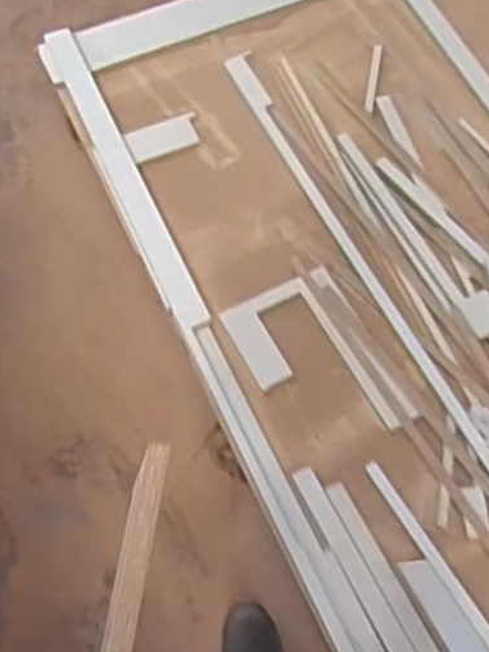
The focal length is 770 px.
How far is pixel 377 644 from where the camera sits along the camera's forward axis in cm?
122.6

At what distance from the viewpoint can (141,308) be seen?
172.2 centimetres

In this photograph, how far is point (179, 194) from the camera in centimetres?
167.7

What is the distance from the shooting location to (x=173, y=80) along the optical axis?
1847 mm

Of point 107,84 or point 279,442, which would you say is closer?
point 279,442

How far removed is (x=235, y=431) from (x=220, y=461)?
10.1 centimetres

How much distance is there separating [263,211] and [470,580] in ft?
2.794

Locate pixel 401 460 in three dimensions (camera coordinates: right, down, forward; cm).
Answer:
(28.8, 24.7, 139.5)

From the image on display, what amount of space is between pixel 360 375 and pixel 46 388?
26.65 inches

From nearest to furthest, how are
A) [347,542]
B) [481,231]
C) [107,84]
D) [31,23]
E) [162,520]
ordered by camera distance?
[347,542] < [162,520] < [481,231] < [107,84] < [31,23]

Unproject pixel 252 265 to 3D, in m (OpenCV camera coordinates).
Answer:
(0.017, -0.123, 1.595)

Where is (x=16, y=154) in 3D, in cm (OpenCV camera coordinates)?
(-54.3, -40.5, 191.5)

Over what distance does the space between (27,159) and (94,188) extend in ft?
0.597

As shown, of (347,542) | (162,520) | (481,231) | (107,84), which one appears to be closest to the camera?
(347,542)

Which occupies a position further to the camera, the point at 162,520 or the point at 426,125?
the point at 426,125

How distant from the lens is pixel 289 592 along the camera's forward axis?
1.419 m

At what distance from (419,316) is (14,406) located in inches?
34.10

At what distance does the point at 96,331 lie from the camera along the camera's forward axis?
172.4cm

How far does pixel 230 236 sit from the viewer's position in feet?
5.340

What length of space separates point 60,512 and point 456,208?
40.40 inches

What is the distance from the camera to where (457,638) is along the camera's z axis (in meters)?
0.935

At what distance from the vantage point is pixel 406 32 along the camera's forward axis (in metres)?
1.879
